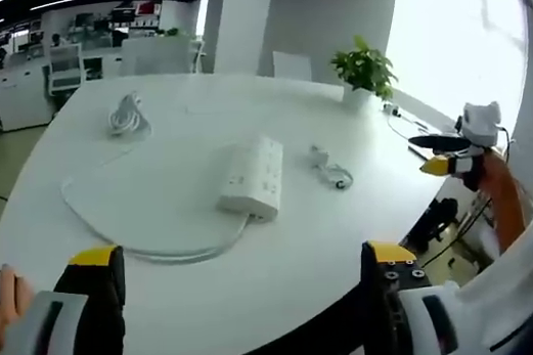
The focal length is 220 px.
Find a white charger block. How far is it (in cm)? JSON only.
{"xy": [252, 188], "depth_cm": 31.5}
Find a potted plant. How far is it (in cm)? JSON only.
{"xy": [363, 68], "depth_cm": 83.0}
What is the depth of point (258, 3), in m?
2.479
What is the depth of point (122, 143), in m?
0.425
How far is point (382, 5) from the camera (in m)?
1.660
